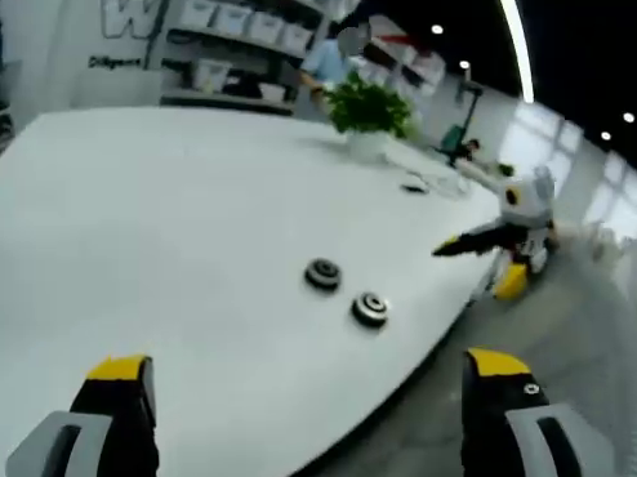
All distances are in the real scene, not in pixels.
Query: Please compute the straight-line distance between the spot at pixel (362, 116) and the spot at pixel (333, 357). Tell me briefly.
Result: That's roughly 850 mm.
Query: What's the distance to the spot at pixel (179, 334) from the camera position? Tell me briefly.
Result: The camera is 197 mm from the spot at pixel (179, 334).
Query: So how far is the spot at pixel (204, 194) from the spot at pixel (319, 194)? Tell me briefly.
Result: Straight line: 233 mm.
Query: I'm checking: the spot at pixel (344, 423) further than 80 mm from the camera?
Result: Yes
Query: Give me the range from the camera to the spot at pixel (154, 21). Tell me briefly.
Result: 1549 mm, roughly.
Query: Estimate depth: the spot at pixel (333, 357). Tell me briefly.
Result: Approximately 232 mm.
